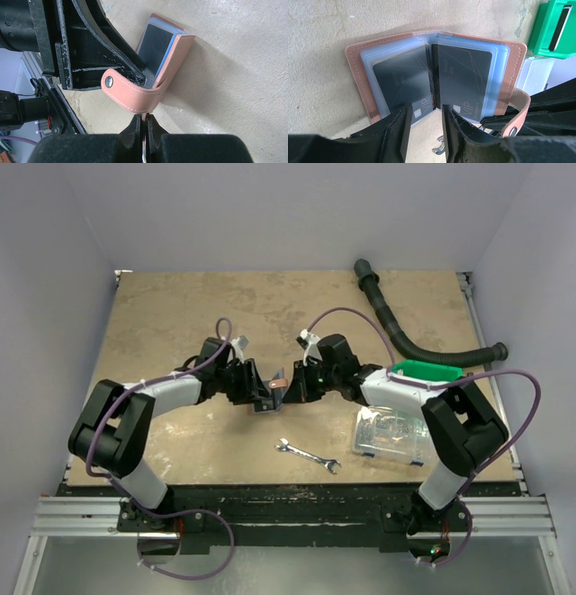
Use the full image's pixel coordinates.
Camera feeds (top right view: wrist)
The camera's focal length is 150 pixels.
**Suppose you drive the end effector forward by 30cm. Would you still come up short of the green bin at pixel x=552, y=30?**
no

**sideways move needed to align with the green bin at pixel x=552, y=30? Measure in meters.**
0.27m to the right

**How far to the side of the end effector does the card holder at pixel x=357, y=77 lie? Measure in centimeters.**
5cm to the left

